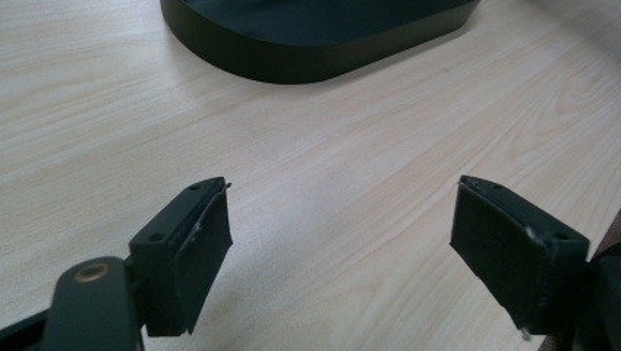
Question: Say which is nearer to the lens: point <148, 132> or point <382, 148>. Answer in JSON.
Answer: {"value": "point <148, 132>"}

Question: Say which is nearer to the lens: point <362, 322> or point <334, 173>. Answer in JSON.
Answer: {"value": "point <362, 322>"}

Question: Say which is nearer to the lens: point <349, 196> or point <54, 274>. Answer in JSON.
Answer: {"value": "point <54, 274>"}

Question: What's the spatial distance between point <54, 274> and point <382, 148> in inches? Answer in JSON.
Answer: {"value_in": 6.6}

Question: Report the depth value at point <22, 158>. [inches] Answer in JSON.
Answer: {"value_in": 5.4}

Question: What is the Euclidean distance between point <334, 173> and point <349, 196> in inches? Answer in JSON.
Answer: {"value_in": 0.6}

